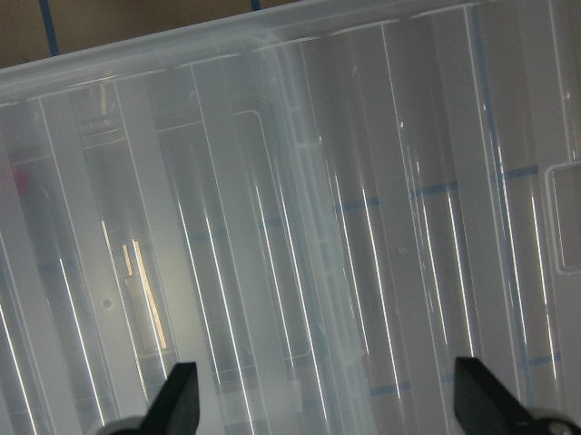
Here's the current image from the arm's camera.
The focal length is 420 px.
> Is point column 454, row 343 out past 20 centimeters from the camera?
yes
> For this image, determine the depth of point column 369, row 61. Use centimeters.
Depth: 32.0 centimeters.
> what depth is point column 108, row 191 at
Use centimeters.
Estimated at 34.7 centimeters.
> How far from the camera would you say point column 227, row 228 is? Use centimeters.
The depth is 35.1 centimeters.
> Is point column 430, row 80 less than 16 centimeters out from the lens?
no
